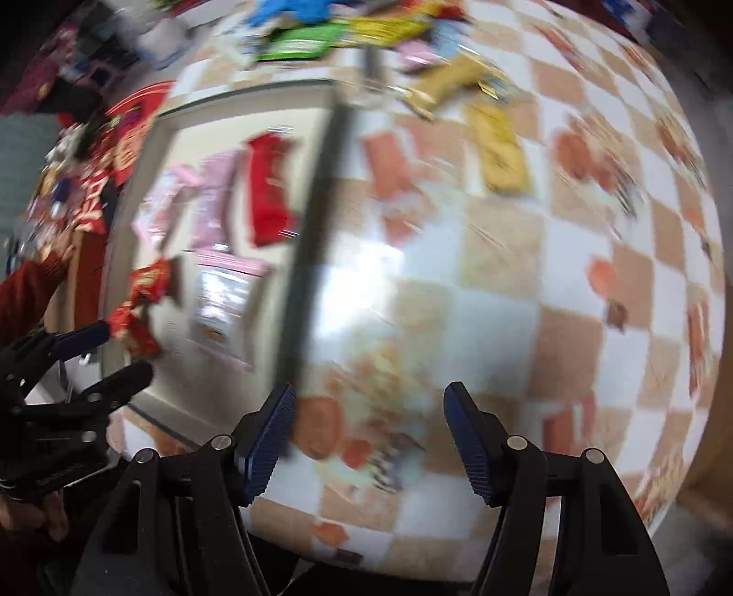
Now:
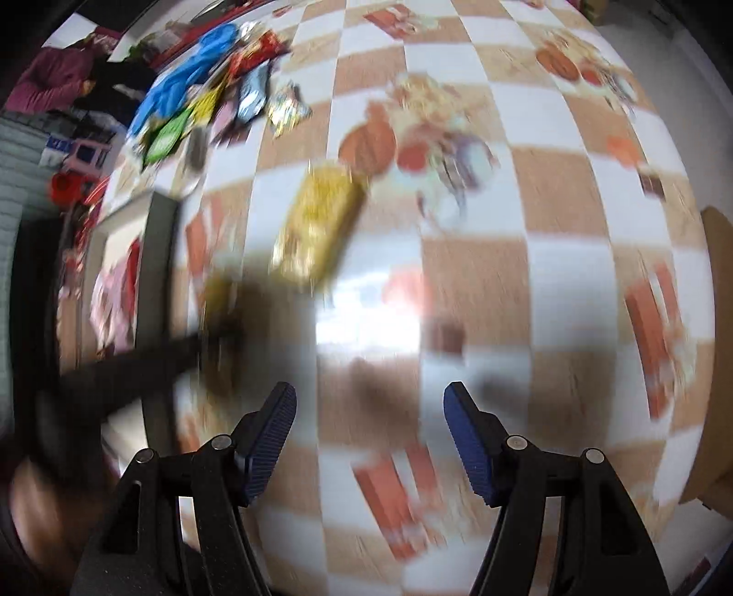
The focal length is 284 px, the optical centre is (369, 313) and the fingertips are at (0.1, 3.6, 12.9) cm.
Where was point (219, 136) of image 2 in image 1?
[410, 67]
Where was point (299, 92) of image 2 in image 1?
[501, 71]
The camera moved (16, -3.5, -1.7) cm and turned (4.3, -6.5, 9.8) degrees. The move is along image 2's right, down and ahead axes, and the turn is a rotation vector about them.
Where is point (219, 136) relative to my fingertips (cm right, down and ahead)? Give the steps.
In image 1: (410, 67)
Lens distortion: too large to triangulate
Estimated depth: about 19.3 cm
Right of the camera: about -13.6 cm
Down from the camera: about -16.1 cm
Offset = (right, down, depth) - fingertips = (-13.6, -16.1, 19.3) - (0.1, 3.6, 12.9) = (-13.7, -19.7, 6.4) cm
Between the fingers? no
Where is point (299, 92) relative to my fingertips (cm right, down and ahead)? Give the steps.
In image 1: (501, 71)
Lens distortion: too large to triangulate
Estimated depth: about 18.3 cm
Right of the camera: about -6.0 cm
Down from the camera: about -18.9 cm
Offset = (right, down, depth) - fingertips = (-6.0, -18.9, 18.3) - (0.1, 3.6, 12.9) = (-6.1, -22.5, 5.4) cm
Between the fingers? no
